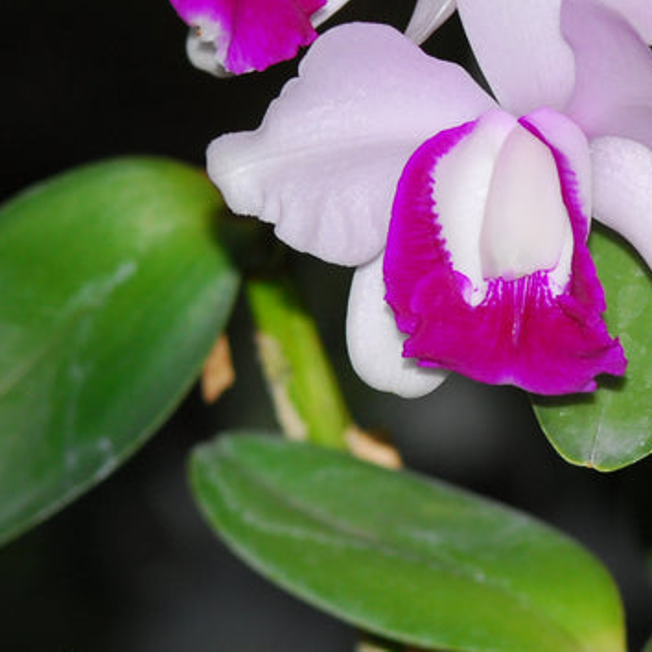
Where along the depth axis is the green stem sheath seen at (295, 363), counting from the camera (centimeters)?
Maybe 47.8 cm.
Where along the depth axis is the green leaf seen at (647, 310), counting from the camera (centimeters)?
Maybe 41.3 cm.
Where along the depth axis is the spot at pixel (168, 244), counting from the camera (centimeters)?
Maybe 49.0 cm.
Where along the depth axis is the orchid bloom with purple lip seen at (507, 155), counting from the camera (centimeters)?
Maybe 39.3 cm.
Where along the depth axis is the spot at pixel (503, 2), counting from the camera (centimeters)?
Maybe 39.1 cm.
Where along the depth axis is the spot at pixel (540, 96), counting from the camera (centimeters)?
Maybe 39.8 cm.
